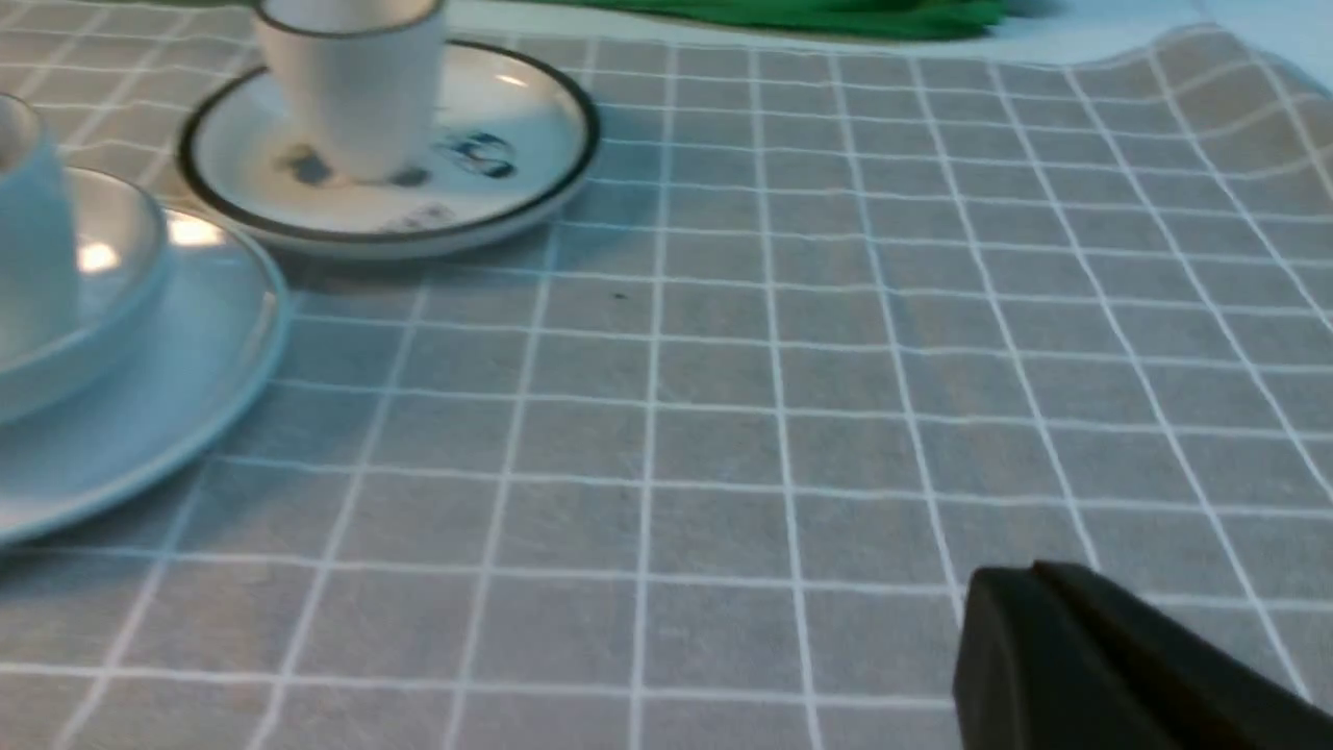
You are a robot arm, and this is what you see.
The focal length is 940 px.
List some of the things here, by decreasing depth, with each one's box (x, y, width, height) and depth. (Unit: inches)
white plate with black rim: [177, 42, 424, 218]; 18.7 in
white cup: [255, 0, 190, 182]; 15.2 in
white plate with black rim: [0, 210, 291, 336]; 13.5 in
white bowl: [0, 169, 170, 255]; 12.9 in
white cup: [0, 95, 79, 271]; 11.7 in

